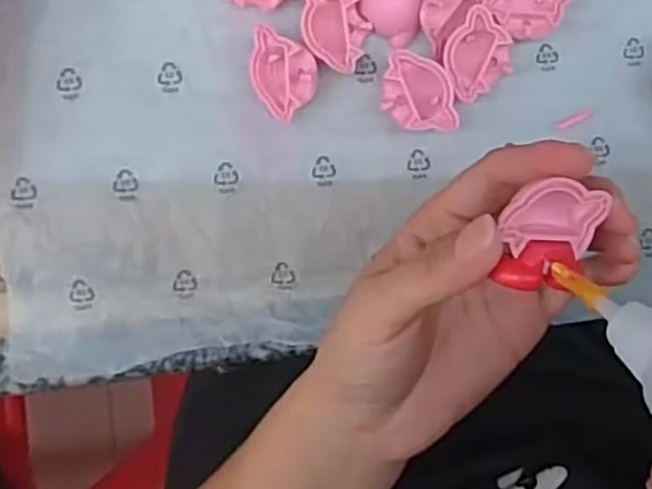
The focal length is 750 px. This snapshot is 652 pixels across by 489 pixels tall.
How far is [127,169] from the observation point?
1.047 feet

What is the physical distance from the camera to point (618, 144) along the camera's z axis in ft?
0.992

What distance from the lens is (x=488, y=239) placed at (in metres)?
0.205

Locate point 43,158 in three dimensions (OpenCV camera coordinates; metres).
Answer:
(-0.108, -0.036, 0.323)

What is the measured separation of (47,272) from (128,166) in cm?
5.0

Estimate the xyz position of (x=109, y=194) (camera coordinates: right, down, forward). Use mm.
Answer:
(-82, -22, 320)

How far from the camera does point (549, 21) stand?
0.285m

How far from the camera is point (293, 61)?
0.294 m

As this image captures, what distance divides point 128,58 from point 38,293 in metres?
0.098

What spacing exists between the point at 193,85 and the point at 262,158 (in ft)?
0.132

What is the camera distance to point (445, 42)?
0.292 m

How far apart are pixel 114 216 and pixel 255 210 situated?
53 mm

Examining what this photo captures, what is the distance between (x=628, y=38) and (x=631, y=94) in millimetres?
24

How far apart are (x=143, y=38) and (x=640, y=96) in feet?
0.680

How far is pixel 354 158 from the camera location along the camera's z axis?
312 mm

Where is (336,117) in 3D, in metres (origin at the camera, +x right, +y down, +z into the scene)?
(0.005, -0.053, 0.310)

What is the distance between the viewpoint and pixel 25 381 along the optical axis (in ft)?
1.111

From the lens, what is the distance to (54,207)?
0.323 meters
